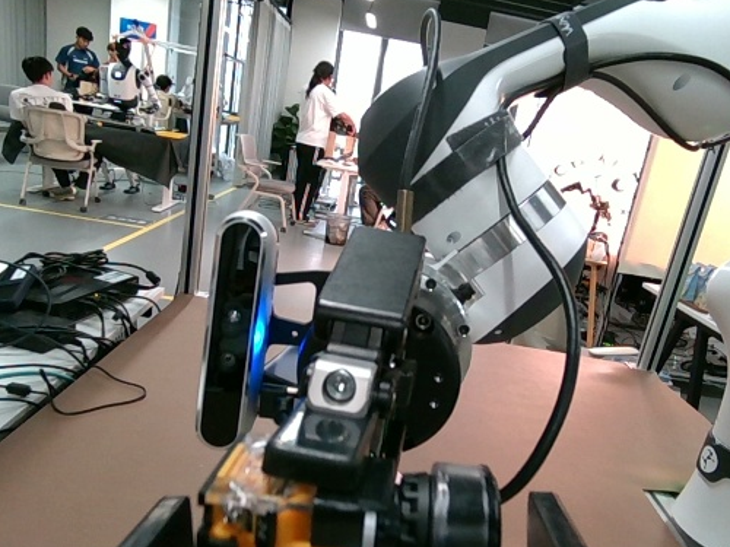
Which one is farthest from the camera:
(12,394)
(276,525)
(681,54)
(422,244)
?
(12,394)

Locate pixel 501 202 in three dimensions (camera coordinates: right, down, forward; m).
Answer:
(0.085, -0.044, 0.349)

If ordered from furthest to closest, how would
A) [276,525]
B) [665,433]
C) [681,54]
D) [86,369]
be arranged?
[665,433] → [86,369] → [681,54] → [276,525]

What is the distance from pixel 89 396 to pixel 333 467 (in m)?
0.894

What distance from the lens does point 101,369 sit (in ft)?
3.318

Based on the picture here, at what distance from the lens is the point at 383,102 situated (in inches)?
15.35

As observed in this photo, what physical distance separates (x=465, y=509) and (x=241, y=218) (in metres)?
0.155

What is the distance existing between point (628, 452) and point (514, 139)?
0.856 metres

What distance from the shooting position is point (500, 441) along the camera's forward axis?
97.5 centimetres

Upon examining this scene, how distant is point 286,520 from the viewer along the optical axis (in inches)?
5.71

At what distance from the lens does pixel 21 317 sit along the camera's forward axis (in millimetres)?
1129

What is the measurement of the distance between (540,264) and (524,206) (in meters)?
0.038

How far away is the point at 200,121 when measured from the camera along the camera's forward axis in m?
1.323

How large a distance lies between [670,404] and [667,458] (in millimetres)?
299

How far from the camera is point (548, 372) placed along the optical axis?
133.2 centimetres

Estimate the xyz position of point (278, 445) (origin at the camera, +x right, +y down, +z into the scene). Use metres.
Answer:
(-0.023, 0.046, 0.152)

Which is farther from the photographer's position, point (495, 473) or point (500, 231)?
point (495, 473)

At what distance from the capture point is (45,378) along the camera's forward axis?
0.938 metres

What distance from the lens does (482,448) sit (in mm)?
938

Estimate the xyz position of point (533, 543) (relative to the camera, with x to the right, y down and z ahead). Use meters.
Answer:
(0.042, 0.068, 0.137)

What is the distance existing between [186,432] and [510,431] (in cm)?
56.1

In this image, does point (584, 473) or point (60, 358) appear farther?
point (60, 358)

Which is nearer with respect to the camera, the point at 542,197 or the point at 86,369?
the point at 542,197
